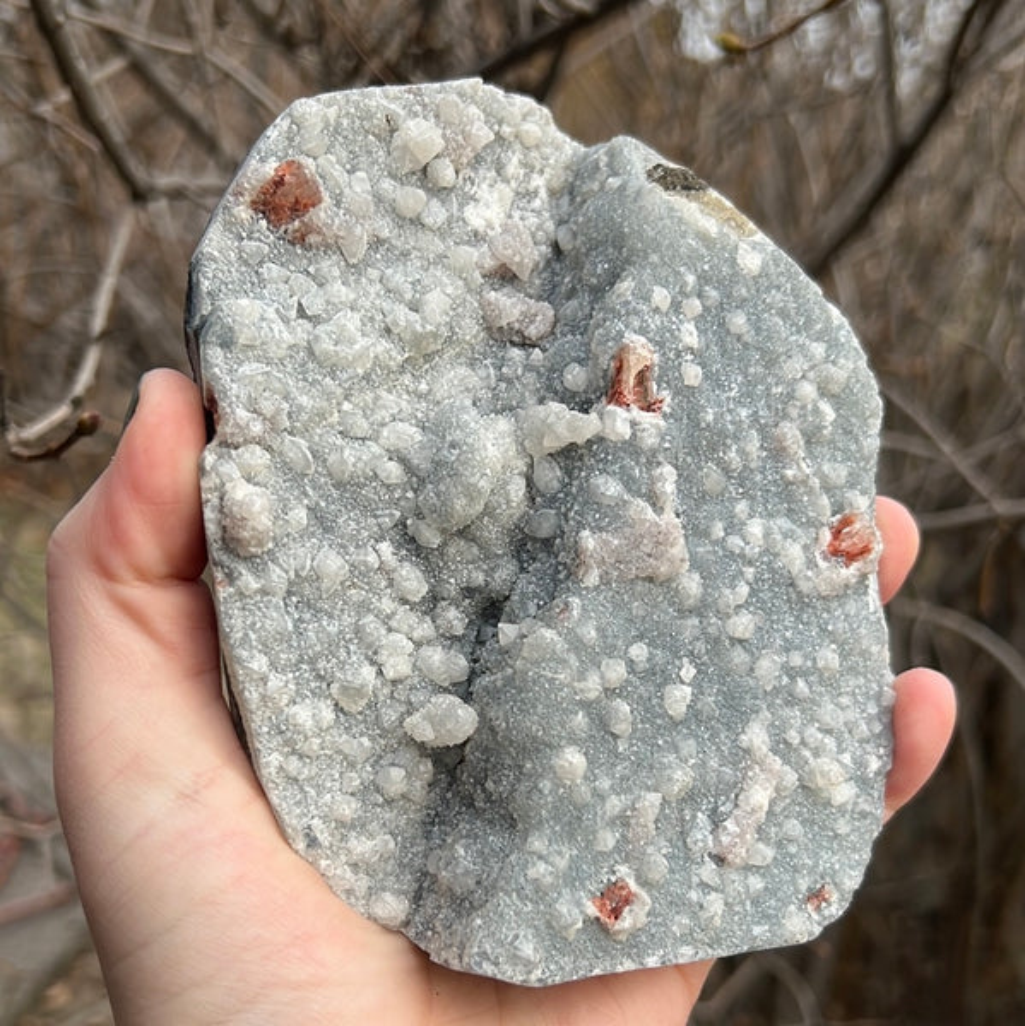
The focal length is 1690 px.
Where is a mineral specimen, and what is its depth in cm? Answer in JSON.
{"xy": [536, 541], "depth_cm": 25.1}
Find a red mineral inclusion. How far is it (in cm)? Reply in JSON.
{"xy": [286, 195], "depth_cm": 24.5}
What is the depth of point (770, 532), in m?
0.251
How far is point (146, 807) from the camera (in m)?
0.240
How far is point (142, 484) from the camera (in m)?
0.237
